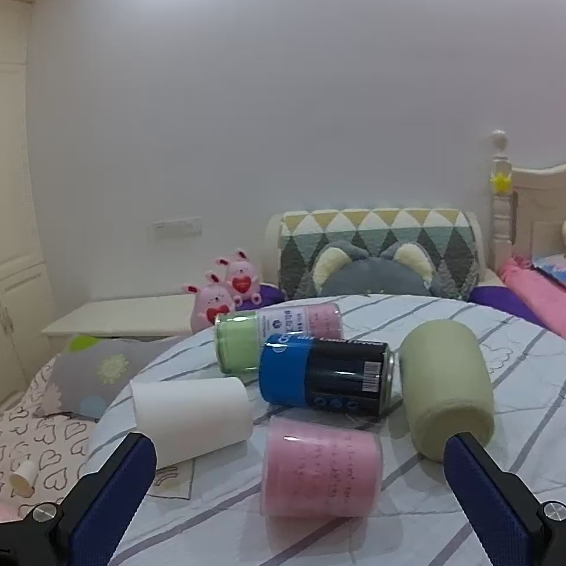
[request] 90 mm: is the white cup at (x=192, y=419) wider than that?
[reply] No.
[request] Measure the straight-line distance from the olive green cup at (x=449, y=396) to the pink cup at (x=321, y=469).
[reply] 103 mm.
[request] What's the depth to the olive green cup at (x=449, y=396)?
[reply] 227 mm.
